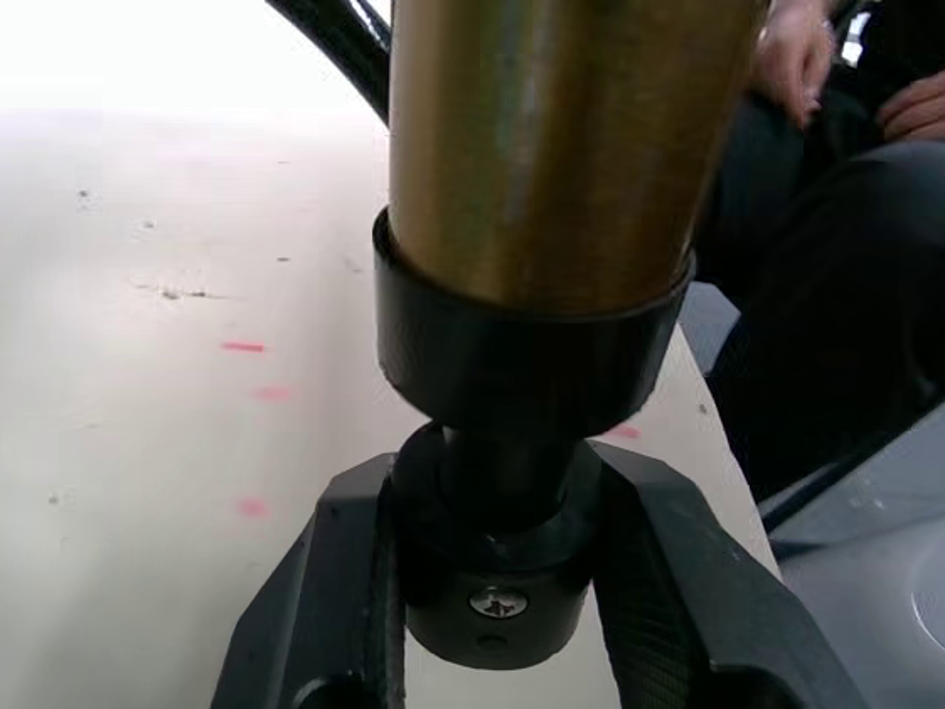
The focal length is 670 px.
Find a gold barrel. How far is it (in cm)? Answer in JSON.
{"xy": [566, 223], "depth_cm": 5.3}
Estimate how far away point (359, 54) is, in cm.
6.6
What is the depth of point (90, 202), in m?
0.207
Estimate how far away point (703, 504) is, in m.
0.073
